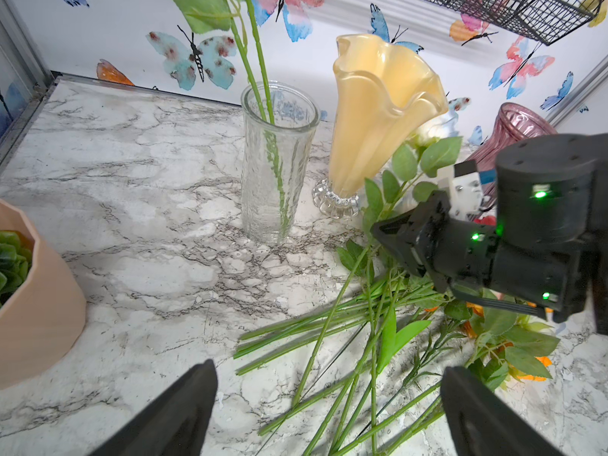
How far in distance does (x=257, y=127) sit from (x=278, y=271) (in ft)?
0.65

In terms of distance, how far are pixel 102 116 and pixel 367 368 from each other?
22.18 inches

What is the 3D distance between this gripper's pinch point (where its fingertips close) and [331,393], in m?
0.26

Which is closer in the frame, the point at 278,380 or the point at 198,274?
the point at 278,380

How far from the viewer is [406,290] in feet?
1.19

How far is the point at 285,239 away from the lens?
407 millimetres

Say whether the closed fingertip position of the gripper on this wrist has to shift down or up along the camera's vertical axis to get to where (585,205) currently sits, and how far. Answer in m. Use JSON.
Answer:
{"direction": "up", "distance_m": 0.064}

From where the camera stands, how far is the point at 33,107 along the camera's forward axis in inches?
17.66

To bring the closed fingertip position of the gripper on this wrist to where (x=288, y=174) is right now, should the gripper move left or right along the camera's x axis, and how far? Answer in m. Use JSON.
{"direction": "left", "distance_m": 0.025}

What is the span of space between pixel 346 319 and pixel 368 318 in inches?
1.20

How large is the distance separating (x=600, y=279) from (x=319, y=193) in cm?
36.6

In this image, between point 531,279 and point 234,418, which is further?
point 234,418

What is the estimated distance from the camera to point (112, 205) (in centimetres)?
38.5

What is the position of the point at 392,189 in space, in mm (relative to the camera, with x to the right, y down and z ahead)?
(110, -44, 307)

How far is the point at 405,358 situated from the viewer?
34.6 cm

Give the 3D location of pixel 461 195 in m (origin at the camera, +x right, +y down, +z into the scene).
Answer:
(0.159, -0.030, 0.242)

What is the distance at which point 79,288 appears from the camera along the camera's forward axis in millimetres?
291

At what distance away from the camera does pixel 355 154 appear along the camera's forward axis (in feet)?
1.09

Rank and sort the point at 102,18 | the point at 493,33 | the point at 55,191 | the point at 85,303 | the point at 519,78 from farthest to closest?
the point at 519,78 > the point at 493,33 > the point at 102,18 > the point at 55,191 > the point at 85,303

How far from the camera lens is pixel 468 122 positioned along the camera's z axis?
664mm

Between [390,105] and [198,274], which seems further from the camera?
[198,274]

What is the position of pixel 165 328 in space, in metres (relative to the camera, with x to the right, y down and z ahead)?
(-0.161, 0.110, 0.315)

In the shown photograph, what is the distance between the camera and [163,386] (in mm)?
285

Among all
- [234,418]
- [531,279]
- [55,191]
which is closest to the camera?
[531,279]

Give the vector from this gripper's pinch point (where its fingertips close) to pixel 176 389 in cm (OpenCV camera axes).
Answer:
(-4.9, -0.5, -1.1)

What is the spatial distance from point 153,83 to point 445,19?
58.4cm

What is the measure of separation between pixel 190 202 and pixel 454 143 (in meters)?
0.37
